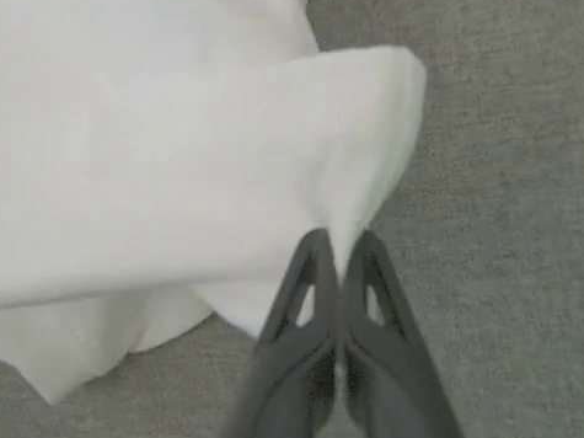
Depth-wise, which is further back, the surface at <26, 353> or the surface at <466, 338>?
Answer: The surface at <26, 353>.
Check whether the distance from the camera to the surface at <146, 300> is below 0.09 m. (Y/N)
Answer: N.
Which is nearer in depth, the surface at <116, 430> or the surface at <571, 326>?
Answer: The surface at <571, 326>.
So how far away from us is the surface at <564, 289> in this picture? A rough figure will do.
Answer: 0.13 m.
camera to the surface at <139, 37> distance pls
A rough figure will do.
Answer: 0.16 m.
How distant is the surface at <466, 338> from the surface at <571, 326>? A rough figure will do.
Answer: 0.02 m.
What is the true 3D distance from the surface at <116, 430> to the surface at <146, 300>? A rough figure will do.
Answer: 0.05 m.
